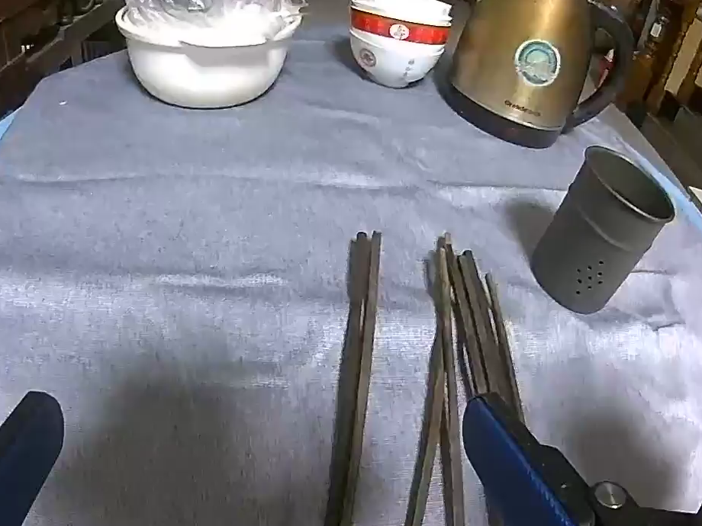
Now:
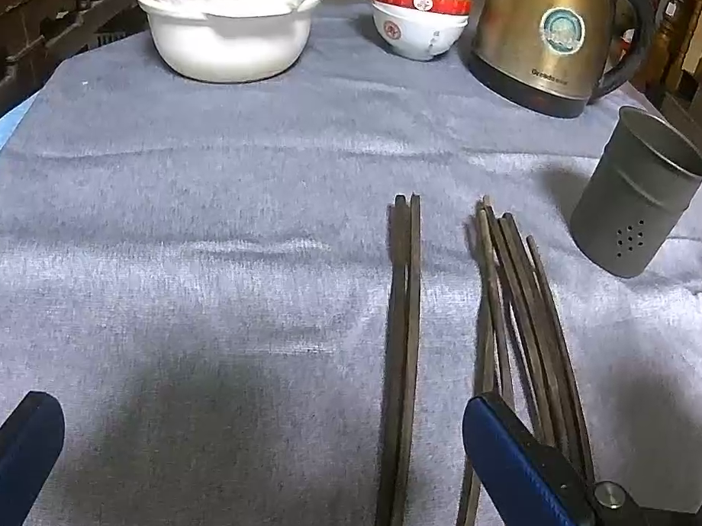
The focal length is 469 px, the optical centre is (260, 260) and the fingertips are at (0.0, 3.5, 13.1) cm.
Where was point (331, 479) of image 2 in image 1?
[283, 506]
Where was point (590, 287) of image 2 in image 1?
[547, 324]
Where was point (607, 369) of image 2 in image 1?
[559, 405]
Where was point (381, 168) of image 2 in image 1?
[346, 201]
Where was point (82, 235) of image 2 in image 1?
[55, 263]
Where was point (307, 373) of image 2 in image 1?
[261, 406]
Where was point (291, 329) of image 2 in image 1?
[249, 364]
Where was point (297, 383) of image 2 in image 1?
[253, 414]
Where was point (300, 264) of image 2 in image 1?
[260, 300]
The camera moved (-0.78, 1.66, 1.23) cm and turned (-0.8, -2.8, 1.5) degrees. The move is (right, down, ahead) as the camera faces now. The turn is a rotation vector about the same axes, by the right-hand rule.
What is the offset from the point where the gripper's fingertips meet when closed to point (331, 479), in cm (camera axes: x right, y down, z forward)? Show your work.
In image 1: (283, 506)
Lens distortion: too large to triangulate
Estimated depth ≈ 18.5 cm
Right of the camera ≈ 3.1 cm
Down from the camera ≈ 9.4 cm
Offset = (right, down, depth) − fingertips = (3.1, 9.4, 18.5) − (0.0, 3.5, 13.1) = (3.1, 5.9, 5.4) cm
Between the fingers? no
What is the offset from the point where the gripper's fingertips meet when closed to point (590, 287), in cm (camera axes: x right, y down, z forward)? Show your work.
In image 1: (547, 324)
Lens distortion: too large to triangulate
Estimated depth ≈ 25.6 cm
Right of the camera ≈ 22.1 cm
Down from the camera ≈ 1.8 cm
Offset = (right, down, depth) − fingertips = (22.1, 1.8, 25.6) − (0.0, 3.5, 13.1) = (22.1, -1.7, 12.5) cm
Between the fingers? no
